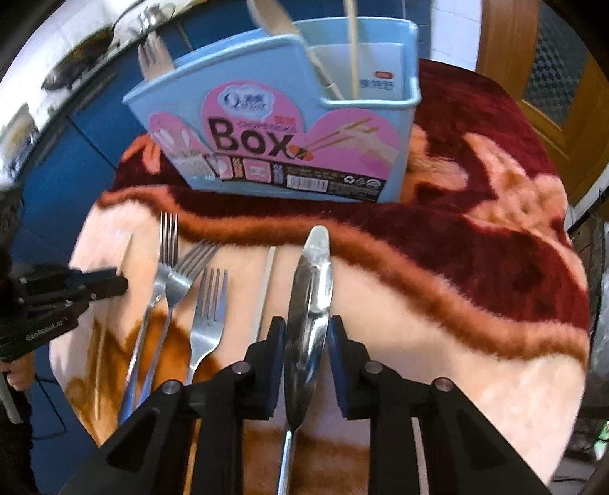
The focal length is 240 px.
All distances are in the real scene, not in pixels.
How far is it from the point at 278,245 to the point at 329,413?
10.3cm

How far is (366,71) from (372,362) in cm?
16.1

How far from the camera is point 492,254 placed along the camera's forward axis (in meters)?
0.11

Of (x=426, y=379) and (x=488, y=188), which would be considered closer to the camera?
(x=426, y=379)

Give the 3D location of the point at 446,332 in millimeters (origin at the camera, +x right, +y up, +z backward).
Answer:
(77, -44, -104)

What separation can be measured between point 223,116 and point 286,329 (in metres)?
0.12

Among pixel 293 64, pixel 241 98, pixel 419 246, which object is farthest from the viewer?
pixel 419 246

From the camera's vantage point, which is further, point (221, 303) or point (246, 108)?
point (221, 303)

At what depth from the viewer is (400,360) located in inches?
4.09

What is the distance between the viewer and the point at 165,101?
10.4 centimetres

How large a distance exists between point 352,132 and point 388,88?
5.8 centimetres

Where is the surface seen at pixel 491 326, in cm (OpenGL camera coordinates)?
(10.7, -4.3, -9.8)

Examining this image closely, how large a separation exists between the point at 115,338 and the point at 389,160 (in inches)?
9.72

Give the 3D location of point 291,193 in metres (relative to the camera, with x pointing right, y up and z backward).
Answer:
(-0.009, 0.037, -0.161)

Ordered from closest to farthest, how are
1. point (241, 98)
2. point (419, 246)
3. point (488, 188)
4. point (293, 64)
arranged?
point (293, 64) → point (241, 98) → point (419, 246) → point (488, 188)

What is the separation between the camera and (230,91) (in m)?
0.10

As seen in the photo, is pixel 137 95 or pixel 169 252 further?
pixel 169 252

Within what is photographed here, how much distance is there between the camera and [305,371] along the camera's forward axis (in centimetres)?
10.8

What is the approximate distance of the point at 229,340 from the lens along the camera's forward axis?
0.13m

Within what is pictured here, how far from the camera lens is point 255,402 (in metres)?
0.06

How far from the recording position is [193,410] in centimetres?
6.0

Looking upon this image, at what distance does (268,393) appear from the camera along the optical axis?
68 millimetres

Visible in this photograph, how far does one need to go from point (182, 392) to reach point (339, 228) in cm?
12.1
